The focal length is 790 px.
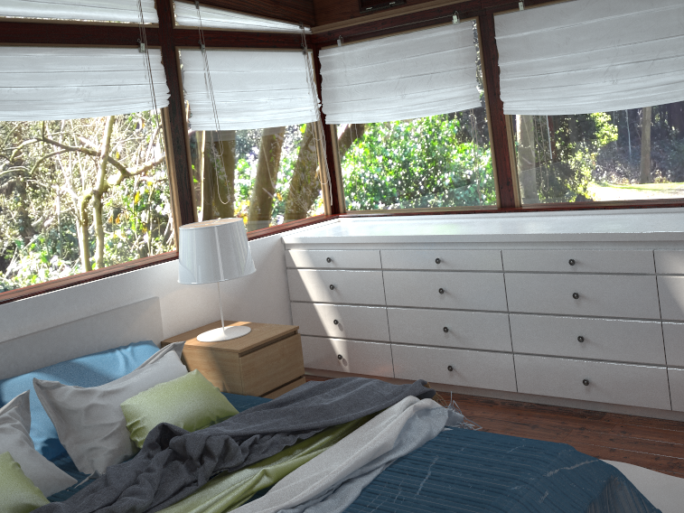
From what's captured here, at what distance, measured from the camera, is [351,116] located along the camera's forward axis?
5290 mm

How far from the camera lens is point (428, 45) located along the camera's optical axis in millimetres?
4823

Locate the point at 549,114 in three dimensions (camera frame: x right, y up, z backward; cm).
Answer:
(119, 81, -441)

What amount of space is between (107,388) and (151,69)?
183 cm

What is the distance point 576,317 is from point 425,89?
177 centimetres

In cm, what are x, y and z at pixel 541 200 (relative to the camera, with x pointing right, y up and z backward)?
(119, 33, -465)

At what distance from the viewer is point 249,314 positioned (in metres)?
4.85

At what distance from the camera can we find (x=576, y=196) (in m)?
4.51

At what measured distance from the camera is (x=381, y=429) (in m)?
3.09

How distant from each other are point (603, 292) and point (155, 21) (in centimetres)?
281

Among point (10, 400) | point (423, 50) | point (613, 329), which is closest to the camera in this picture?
point (10, 400)

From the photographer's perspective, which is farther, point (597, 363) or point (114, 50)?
point (114, 50)

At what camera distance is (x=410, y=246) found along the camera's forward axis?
14.6ft

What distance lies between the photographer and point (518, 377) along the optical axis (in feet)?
13.7

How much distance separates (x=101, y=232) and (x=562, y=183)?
2.58 meters

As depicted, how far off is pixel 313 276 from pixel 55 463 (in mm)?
1943

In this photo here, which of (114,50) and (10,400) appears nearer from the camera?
(10,400)

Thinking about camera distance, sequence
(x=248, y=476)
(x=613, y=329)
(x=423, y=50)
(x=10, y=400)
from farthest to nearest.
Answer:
(x=423, y=50) > (x=613, y=329) > (x=10, y=400) > (x=248, y=476)

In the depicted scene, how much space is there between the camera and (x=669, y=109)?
13.4 ft

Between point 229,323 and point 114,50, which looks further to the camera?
point 229,323

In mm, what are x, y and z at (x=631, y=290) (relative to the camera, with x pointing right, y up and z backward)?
(1349, -157, -3697)

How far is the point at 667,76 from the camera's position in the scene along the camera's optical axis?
3929mm

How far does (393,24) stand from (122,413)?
292 cm
